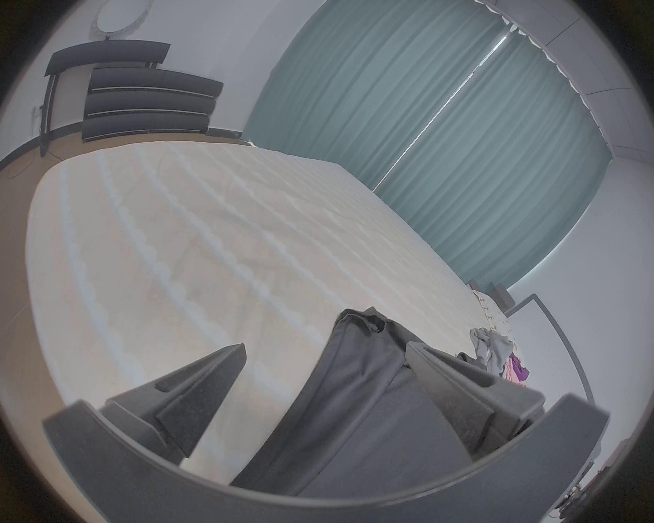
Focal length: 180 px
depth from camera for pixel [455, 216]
1.293 metres
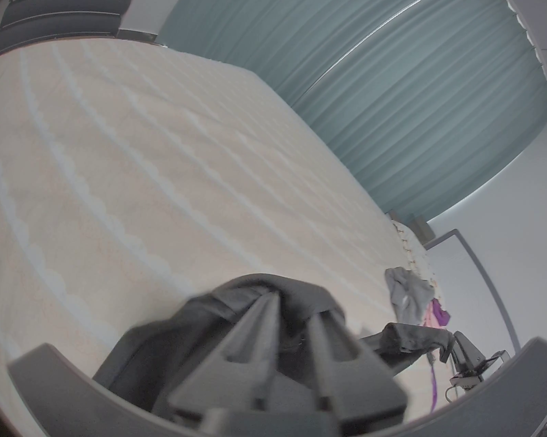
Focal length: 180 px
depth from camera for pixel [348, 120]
1.171 metres
